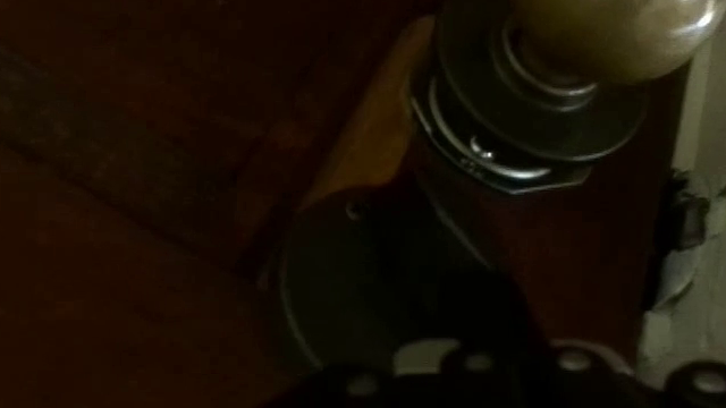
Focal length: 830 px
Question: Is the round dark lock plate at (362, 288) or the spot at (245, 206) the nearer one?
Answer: The round dark lock plate at (362, 288).

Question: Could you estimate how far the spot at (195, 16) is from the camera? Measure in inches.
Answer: 9.7 in.

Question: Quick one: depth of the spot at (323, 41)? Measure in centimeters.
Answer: 26.2 cm.

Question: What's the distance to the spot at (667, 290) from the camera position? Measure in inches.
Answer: 8.0 in.

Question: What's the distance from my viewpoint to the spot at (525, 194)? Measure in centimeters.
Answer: 22.5 cm.

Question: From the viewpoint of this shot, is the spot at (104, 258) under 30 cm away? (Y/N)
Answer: Y.

